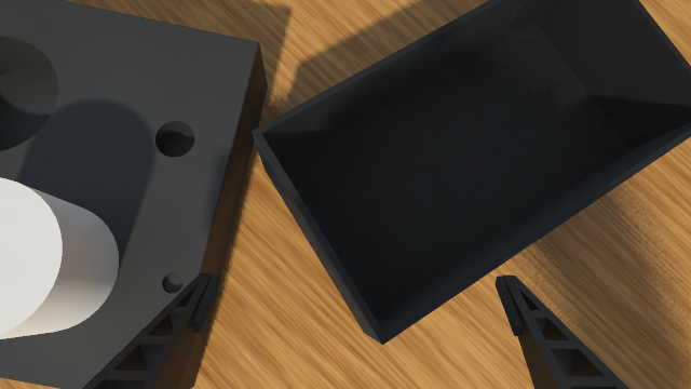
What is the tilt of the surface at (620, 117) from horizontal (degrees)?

90

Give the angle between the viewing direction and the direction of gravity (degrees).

13

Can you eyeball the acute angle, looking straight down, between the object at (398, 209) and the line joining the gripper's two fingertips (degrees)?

33

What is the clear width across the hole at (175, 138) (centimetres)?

1.7

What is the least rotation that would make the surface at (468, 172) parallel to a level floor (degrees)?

0

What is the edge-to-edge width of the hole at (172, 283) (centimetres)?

0.9

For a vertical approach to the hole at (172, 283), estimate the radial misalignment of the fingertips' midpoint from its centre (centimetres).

7.2

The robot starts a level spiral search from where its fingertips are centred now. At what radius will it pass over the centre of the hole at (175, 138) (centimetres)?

9.8

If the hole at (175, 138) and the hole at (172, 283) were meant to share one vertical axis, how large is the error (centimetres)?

6.2

